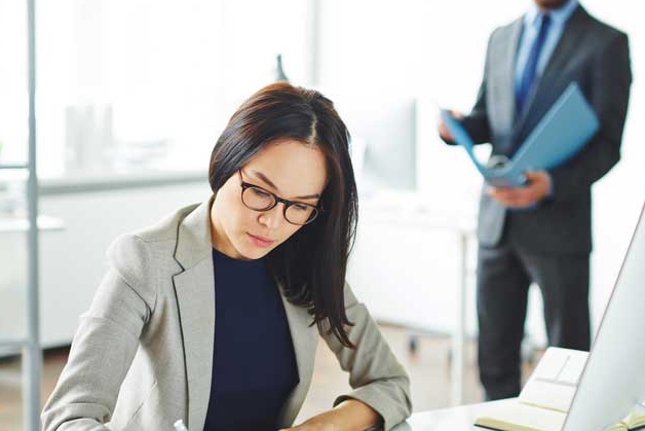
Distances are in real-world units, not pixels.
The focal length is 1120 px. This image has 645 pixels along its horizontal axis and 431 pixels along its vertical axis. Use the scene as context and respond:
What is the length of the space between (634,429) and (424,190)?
3898 mm

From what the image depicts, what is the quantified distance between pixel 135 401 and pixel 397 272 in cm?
426

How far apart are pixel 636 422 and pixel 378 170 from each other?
2309mm

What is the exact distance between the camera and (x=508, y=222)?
10.9 feet

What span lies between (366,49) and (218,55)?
0.82 metres

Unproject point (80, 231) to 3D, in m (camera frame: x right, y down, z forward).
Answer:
(-1.14, 0.08, 5.26)

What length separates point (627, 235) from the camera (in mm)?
5176

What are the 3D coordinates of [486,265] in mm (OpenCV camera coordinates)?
(494, 152, 3394)

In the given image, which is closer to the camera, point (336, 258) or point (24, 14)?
point (336, 258)

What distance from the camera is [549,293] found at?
325 cm

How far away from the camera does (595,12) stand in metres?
5.21

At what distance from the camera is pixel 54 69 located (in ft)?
17.0

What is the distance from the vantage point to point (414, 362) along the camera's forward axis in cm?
522

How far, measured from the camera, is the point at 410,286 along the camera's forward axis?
598 centimetres

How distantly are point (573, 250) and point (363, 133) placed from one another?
3.90ft

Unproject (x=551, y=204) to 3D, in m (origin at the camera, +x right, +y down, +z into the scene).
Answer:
(0.66, -0.03, 3.24)

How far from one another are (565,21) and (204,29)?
2940 mm

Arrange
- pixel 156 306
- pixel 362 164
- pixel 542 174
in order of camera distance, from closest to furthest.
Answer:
pixel 156 306 → pixel 542 174 → pixel 362 164

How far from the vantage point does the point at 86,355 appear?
1.67 metres

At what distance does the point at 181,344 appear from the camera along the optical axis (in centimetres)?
180

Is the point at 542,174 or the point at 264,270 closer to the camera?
the point at 264,270

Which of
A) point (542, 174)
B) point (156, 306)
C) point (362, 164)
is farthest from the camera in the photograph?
point (362, 164)
